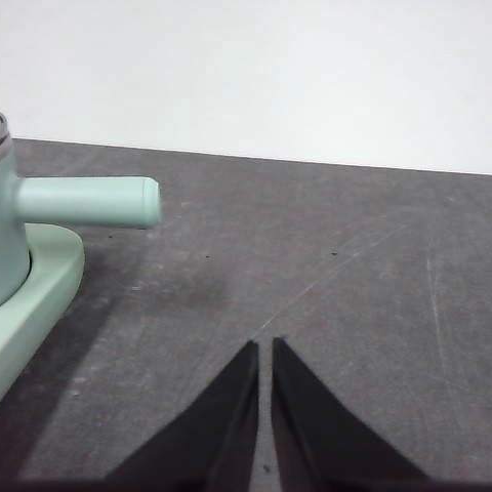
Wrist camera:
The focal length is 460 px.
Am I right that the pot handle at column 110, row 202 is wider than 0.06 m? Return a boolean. false
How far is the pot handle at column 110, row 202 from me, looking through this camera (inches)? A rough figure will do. About 10 in.
